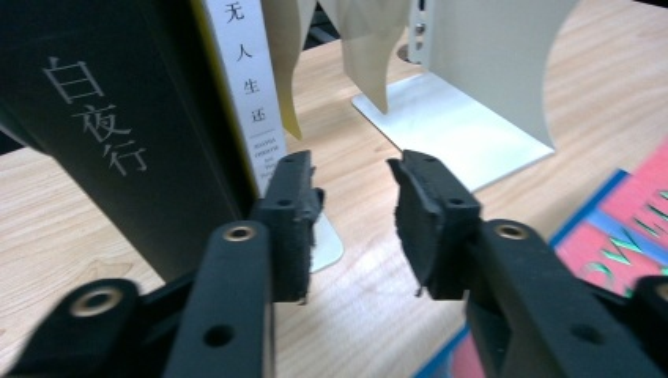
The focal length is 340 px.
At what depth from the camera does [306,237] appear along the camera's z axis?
0.084m

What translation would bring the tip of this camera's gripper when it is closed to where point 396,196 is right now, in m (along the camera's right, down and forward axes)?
(0.029, 0.002, 0.104)

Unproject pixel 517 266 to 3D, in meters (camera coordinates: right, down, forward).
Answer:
(0.033, 0.014, 0.062)

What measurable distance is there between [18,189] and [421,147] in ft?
0.990

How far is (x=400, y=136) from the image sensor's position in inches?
9.96

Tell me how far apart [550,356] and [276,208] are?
5.6cm

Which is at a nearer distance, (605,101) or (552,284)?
(552,284)

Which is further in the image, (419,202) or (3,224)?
(3,224)

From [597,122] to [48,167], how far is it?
0.423 meters

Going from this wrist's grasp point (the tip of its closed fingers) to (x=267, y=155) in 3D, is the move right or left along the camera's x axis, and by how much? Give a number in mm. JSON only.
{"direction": "left", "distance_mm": 32}

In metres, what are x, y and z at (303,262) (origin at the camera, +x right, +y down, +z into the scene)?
(-0.007, 0.017, 0.082)

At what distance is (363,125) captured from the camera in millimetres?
269

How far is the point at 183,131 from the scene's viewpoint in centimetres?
9.4

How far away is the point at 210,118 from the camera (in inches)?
4.04

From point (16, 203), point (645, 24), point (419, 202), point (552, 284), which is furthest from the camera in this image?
point (645, 24)

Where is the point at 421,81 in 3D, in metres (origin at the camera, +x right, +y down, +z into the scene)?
(0.077, -0.096, 0.302)

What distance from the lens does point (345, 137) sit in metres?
0.260

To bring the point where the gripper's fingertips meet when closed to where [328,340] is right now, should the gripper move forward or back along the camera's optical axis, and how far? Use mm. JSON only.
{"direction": "forward", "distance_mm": 47}

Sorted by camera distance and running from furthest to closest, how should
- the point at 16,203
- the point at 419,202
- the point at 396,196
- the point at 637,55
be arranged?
the point at 637,55, the point at 16,203, the point at 396,196, the point at 419,202

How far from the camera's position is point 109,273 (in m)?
0.196

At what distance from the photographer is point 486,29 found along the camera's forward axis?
237 mm

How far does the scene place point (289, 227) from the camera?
0.255 ft

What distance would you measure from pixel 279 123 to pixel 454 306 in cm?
12.1

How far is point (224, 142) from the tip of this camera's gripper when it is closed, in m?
0.050

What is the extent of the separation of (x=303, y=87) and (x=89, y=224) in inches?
7.94

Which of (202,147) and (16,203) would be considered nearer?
(202,147)

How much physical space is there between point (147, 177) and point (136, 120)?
18 millimetres
